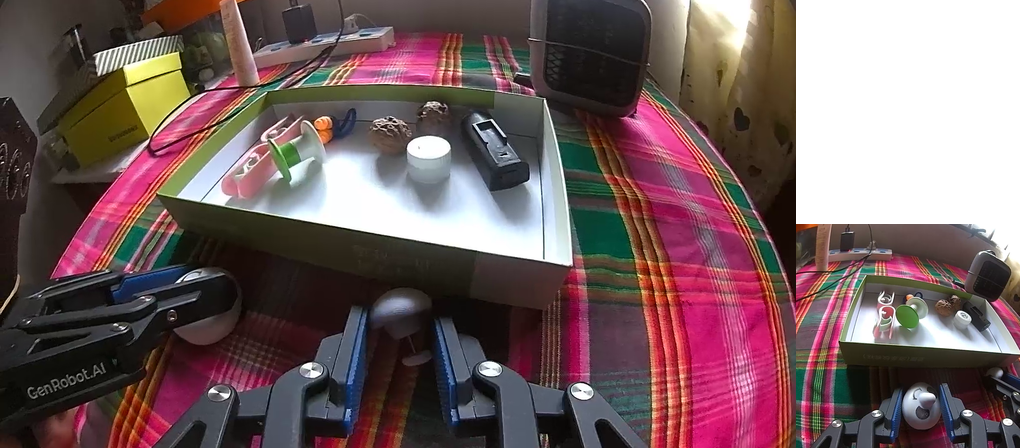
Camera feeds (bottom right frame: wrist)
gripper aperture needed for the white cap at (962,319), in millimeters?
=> approx. 26 millimeters
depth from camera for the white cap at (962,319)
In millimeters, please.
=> approx. 200 millimeters
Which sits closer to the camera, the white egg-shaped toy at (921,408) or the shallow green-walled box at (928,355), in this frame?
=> the white egg-shaped toy
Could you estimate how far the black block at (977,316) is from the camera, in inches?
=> approx. 8.7 inches
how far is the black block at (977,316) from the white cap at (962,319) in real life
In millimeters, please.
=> approx. 45 millimeters
